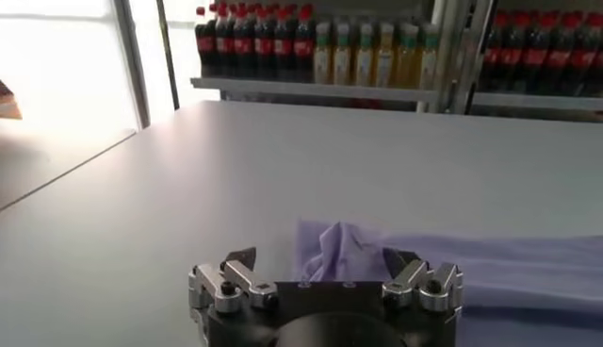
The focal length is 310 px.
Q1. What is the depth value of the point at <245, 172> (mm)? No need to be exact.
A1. approx. 388 mm

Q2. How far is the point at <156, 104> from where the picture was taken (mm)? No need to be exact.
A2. approx. 1974 mm

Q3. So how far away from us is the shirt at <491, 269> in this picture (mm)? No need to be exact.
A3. approx. 245 mm

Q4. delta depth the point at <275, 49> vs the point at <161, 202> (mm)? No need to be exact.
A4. approx. 767 mm

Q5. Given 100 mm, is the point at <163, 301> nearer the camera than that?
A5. nope

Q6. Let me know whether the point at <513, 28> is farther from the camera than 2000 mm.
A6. nope

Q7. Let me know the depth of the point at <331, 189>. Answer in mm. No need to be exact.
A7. approx. 358 mm

